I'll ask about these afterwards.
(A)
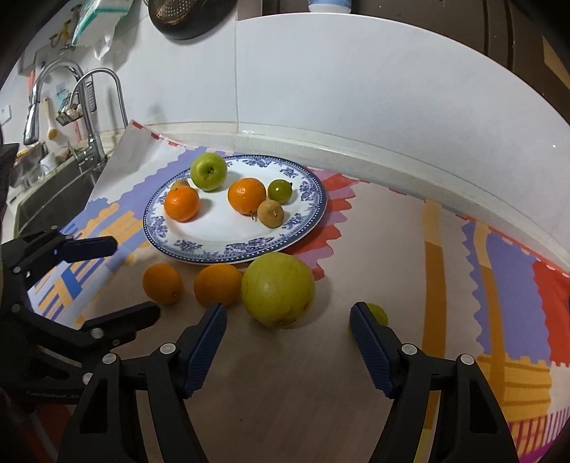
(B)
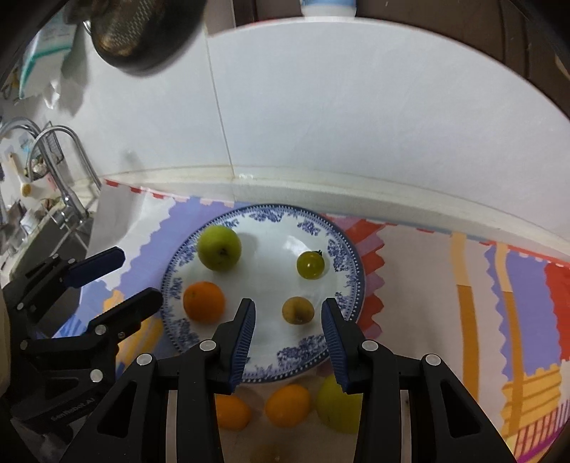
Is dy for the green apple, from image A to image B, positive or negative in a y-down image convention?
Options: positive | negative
positive
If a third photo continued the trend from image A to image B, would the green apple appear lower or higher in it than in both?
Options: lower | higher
lower
